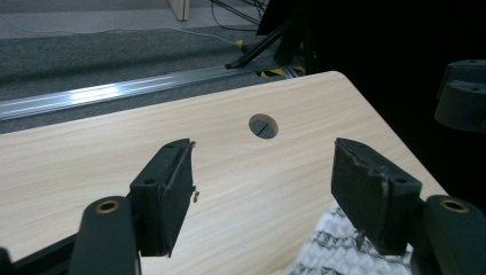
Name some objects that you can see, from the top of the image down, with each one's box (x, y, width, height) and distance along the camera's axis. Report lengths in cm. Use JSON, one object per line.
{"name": "black tripod stand", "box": [226, 0, 92, 74], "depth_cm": 124.9}
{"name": "silver metal rail", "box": [0, 60, 277, 60], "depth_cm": 93.8}
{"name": "silver metal rail", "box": [281, 65, 18, 14], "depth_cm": 145.1}

